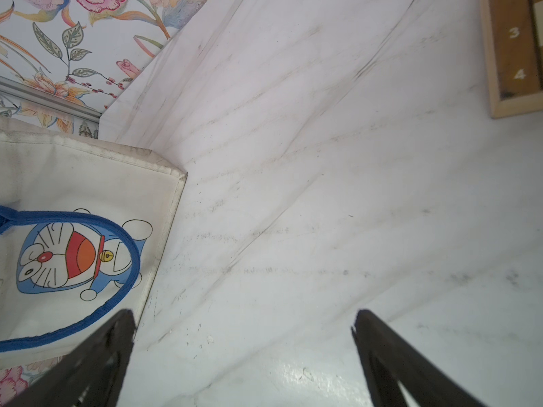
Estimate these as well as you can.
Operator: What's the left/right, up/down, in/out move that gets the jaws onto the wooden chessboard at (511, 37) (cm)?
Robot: 16 cm to the right, 11 cm up and 10 cm forward to get there.
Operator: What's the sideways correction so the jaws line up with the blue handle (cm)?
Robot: About 25 cm to the left.
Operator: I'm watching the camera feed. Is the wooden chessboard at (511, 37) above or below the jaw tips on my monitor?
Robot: In the image, the wooden chessboard at (511, 37) is above the jaw tips.
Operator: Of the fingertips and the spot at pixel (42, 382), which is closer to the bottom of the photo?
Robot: The spot at pixel (42, 382) is closer to the bottom edge than the fingertips.
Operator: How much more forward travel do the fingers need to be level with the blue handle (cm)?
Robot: About 14 cm, forward only.
